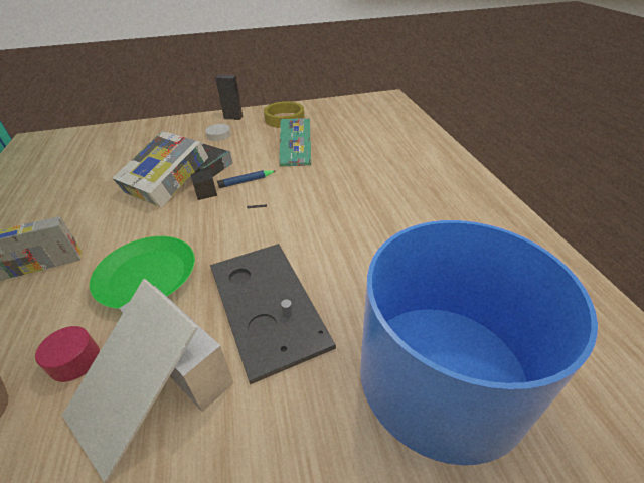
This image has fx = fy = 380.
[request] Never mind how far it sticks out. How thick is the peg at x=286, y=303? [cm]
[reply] 1
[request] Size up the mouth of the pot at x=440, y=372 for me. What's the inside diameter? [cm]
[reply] 16
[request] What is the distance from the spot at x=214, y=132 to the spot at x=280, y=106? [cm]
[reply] 18
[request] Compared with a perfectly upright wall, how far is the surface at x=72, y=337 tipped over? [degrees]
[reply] 90
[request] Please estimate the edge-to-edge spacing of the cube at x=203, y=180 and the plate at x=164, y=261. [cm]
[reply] 11
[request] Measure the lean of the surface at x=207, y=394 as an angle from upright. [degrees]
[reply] 0
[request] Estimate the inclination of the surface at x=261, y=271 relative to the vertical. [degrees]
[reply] 90
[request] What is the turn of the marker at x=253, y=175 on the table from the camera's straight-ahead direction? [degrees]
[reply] 69
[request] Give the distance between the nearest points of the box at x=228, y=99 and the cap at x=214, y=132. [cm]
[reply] 6
